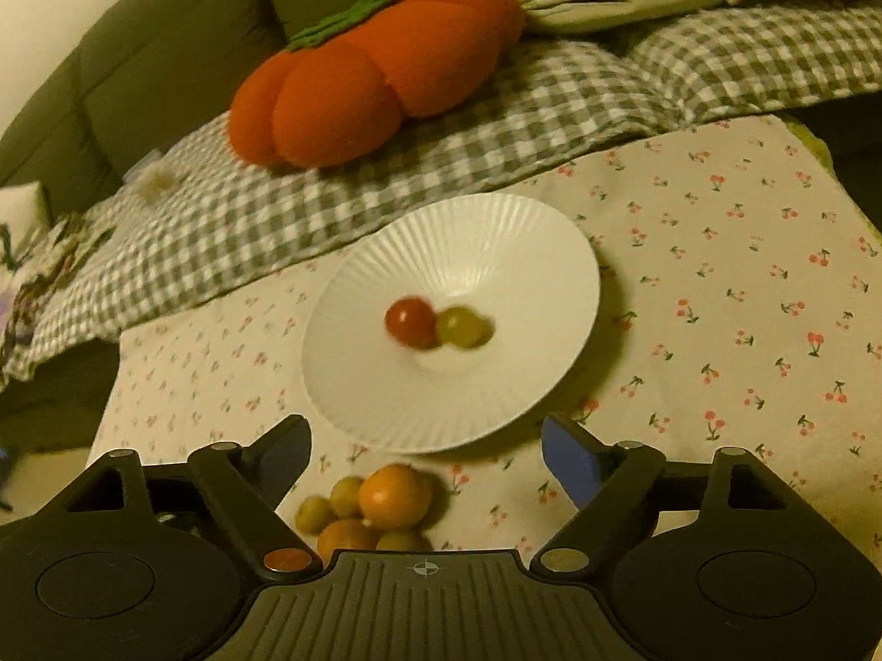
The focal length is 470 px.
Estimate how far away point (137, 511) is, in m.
0.061
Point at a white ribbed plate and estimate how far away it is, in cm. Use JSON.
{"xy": [509, 258], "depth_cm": 34.1}
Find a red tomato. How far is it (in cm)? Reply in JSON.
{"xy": [411, 318], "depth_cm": 32.6}
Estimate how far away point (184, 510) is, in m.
0.077
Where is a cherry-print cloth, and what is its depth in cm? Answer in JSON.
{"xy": [759, 320], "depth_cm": 24.2}
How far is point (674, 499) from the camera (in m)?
0.077
